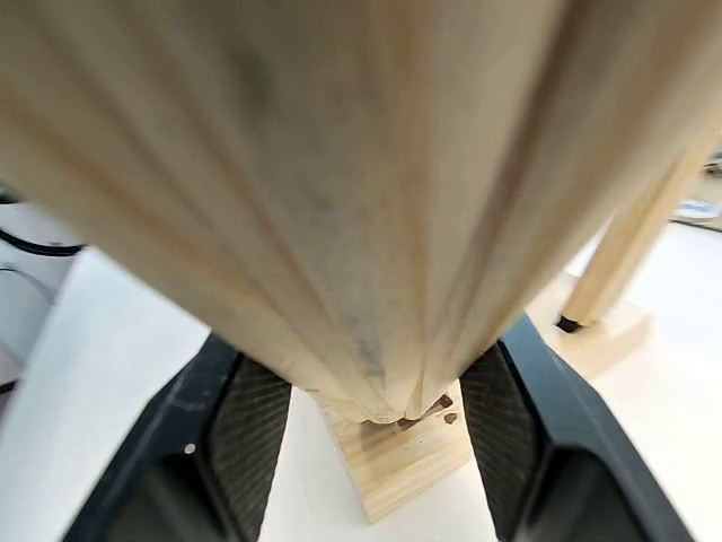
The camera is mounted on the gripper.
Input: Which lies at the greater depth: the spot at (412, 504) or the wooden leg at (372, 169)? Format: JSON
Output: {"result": "spot at (412, 504)"}
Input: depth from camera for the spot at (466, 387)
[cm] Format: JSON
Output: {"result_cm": 7.8}
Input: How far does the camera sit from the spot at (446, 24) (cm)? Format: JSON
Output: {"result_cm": 3.4}
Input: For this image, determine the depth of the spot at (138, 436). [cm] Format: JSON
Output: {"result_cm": 5.8}
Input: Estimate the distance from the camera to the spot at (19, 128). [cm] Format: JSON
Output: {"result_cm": 3.9}
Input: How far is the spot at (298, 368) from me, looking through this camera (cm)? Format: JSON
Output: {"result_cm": 7.0}
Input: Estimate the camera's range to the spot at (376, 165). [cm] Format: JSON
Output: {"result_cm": 4.2}
